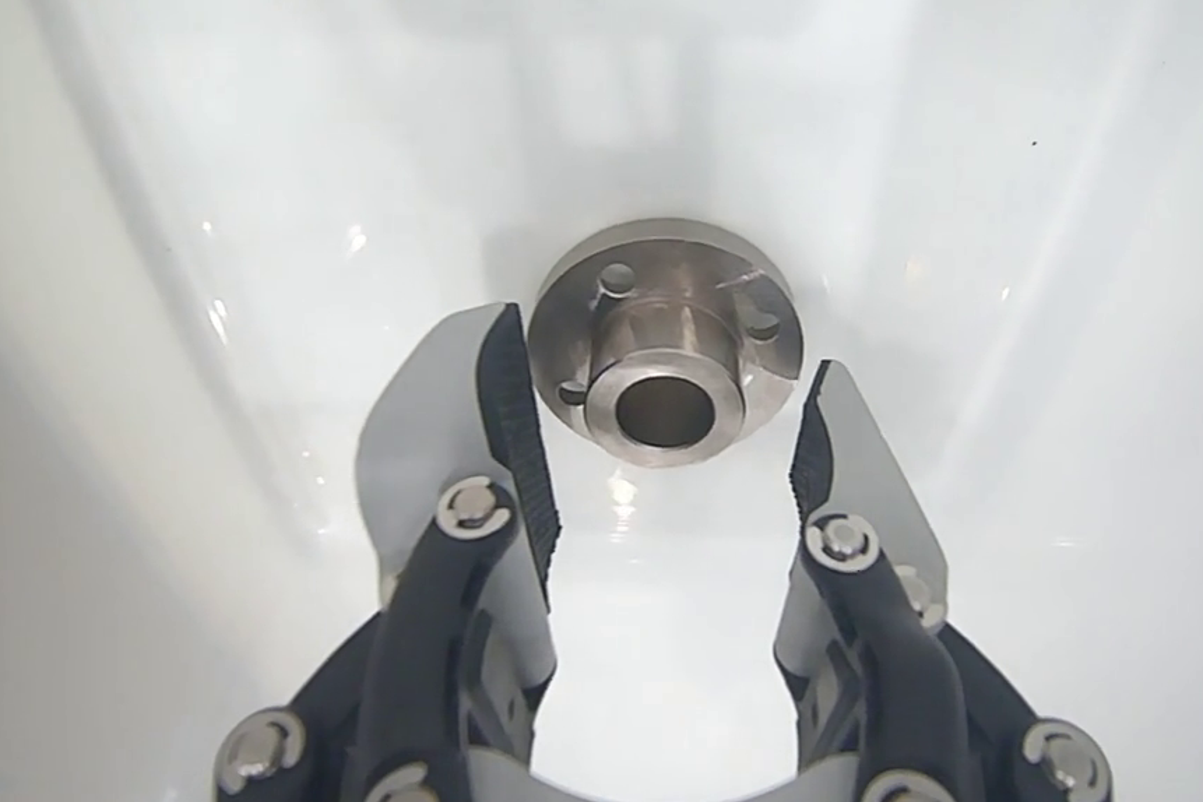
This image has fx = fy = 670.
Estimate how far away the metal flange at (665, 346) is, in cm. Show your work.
True span: about 4.7 cm
Edge pixels: (624, 224), (703, 460)
Span in pixels = sqrt((703 - 624)^2 + (460 - 224)^2) = 249 px
Distance = focal length * true span / span in pixels = 670 * 4.7 / 249 = 12.6 cm
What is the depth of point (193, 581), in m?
0.192
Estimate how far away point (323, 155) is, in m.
0.117
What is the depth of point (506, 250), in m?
0.129
